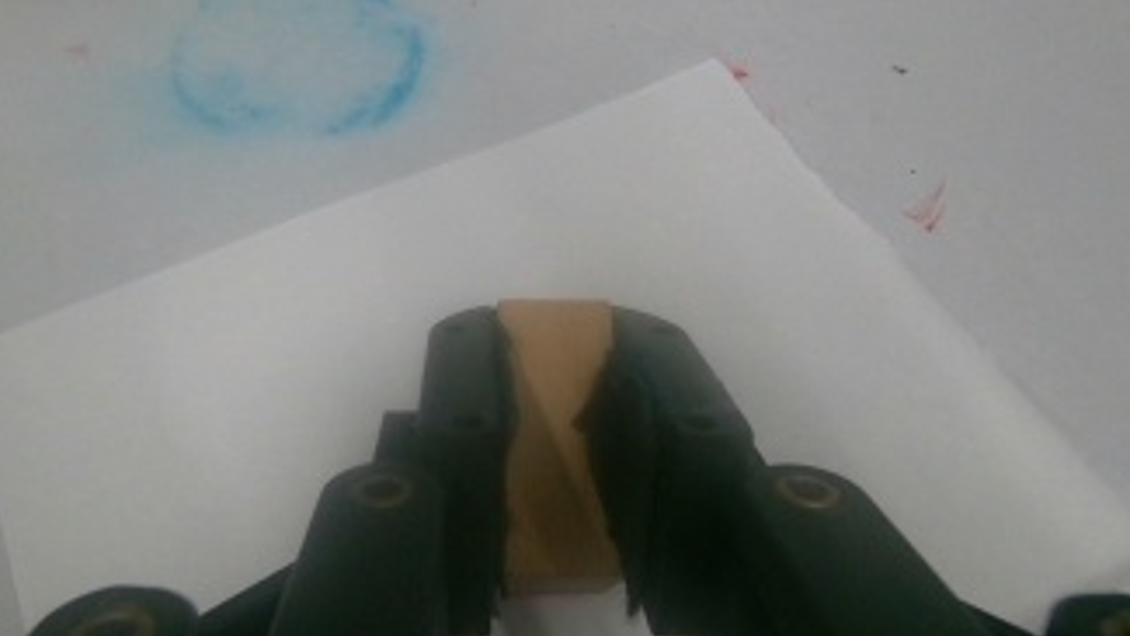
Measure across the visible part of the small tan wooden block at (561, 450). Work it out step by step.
Real size ≈ 3.6 cm
Edges: (561, 300), (561, 592)
Size in the image = 592 − 300 = 292 px
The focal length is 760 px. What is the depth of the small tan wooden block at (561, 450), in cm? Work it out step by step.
Depth = focal length × real size / size in the image = 760 × 3.6 / 292 = 9.4 cm
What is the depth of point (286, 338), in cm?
12.1
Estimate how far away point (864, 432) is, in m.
0.116
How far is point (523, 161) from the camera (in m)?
0.136
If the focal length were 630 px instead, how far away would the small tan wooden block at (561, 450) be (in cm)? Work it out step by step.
Depth = focal length × real size / size in the image = 630 × 3.6 / 292 = 7.8 cm
